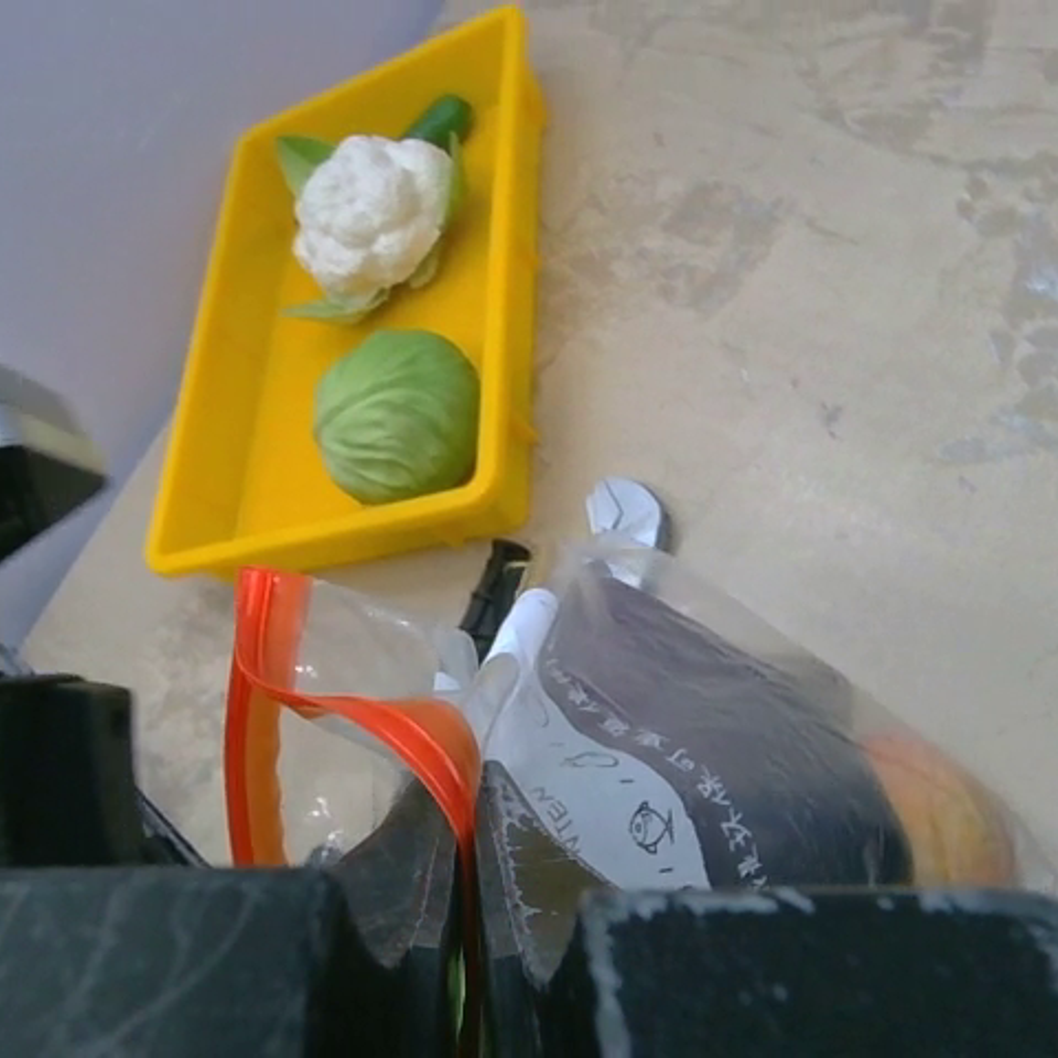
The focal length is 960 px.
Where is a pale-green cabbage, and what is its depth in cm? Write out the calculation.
Location: (395, 397)
Endpoints: (396, 331), (396, 499)
Apparent size = 499 - 331 = 168 px
Physical size ≈ 9.2 cm
Distance = focal length * physical size / apparent size = 960 * 9.2 / 168 = 52.6 cm
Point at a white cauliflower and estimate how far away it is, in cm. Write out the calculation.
Location: (375, 192)
Endpoints: (366, 308), (379, 137)
Apparent size = sqrt((379 - 366)^2 + (308 - 137)^2) = 171 px
Physical size ≈ 10.7 cm
Distance = focal length * physical size / apparent size = 960 * 10.7 / 171 = 60.1 cm
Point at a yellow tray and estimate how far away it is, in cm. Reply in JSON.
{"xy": [252, 505], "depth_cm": 64.7}
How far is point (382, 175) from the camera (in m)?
0.592
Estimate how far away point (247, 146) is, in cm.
72.0
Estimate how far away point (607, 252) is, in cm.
57.7
